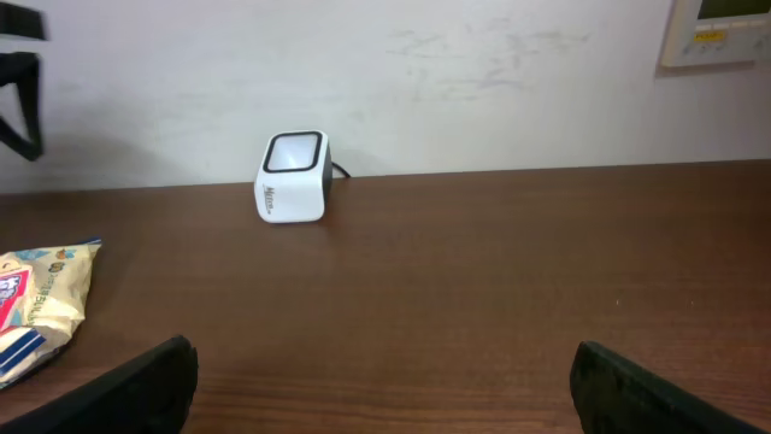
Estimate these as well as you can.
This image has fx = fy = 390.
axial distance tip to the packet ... 25cm.
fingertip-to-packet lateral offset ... Left: 33cm.
